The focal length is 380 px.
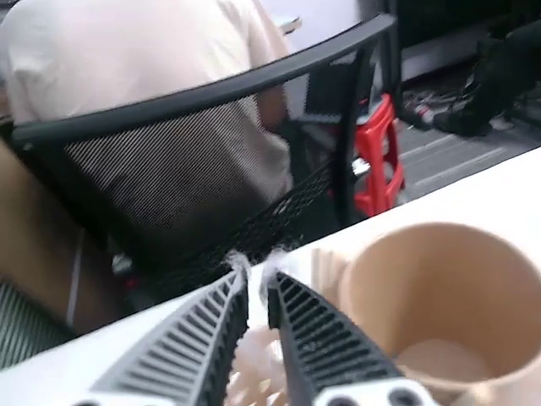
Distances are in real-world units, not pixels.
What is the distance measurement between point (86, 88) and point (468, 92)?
132.9 centimetres

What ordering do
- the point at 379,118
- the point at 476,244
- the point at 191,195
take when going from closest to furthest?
the point at 476,244, the point at 191,195, the point at 379,118

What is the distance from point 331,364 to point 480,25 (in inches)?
74.87

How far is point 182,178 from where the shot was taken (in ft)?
1.706

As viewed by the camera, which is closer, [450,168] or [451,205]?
[451,205]

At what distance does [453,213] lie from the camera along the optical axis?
0.386 metres

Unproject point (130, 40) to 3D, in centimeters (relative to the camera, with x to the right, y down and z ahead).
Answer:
(-19.9, -23.9, 58.5)

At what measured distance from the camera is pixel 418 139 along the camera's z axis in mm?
1325

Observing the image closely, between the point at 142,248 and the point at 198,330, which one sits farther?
the point at 142,248

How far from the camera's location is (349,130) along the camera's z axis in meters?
0.579

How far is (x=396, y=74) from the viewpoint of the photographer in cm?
151.4

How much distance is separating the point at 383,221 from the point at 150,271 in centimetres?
37.8

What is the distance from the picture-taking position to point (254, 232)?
63.9cm

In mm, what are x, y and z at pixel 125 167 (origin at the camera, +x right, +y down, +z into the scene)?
(-170, -38, 480)

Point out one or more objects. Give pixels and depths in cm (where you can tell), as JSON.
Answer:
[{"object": "red stool", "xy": [376, 161], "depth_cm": 101.6}, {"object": "black mesh chair", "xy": [212, 169]}, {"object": "top cup", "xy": [439, 305]}]

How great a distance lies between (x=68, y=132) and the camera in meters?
0.415

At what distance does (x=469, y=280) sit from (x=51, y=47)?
63.2cm

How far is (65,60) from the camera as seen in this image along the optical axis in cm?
57.9
